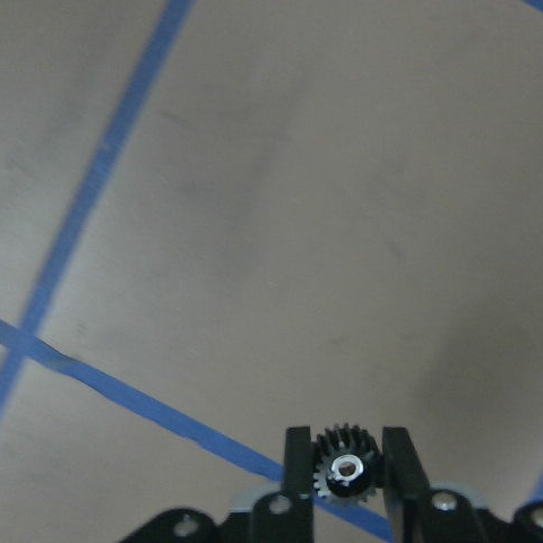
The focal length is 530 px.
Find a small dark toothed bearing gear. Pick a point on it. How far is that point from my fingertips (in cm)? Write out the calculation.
Where the fingertips would meet: pixel (346, 460), depth ≈ 16.0 cm
Small dark toothed bearing gear: pixel (346, 451), depth ≈ 14.3 cm
Ahead = object depth - fingertip depth = 14.3 - 16.0 = -1.7 cm
Right of the fingertips ≈ -0.1 cm
Down from the fingertips ≈ -0.9 cm
Straight-line distance = sqrt(ahead^2 + right^2 + down^2) = sqrt((-1.7)^2 + (-0.1)^2 + (-0.9)^2) = 1.9 cm
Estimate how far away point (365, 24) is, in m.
0.225
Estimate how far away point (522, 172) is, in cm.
22.9
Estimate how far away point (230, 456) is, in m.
0.241
